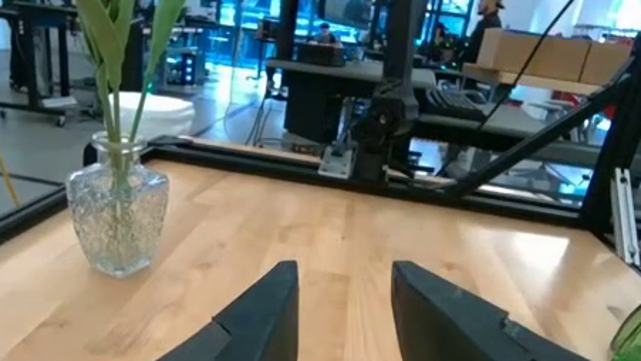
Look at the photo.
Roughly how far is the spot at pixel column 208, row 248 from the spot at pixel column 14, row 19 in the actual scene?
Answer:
Looks like 200.6 inches.
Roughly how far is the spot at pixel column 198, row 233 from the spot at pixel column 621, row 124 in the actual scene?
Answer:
Looks like 25.1 inches.
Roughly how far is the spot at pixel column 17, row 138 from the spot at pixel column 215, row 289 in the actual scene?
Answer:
Looks like 168.8 inches.
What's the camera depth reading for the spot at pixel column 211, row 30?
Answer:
The depth is 205.5 inches.
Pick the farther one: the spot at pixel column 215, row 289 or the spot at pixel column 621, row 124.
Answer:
The spot at pixel column 621, row 124 is further away.
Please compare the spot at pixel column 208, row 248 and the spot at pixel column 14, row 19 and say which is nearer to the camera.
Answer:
The spot at pixel column 208, row 248 is closest.
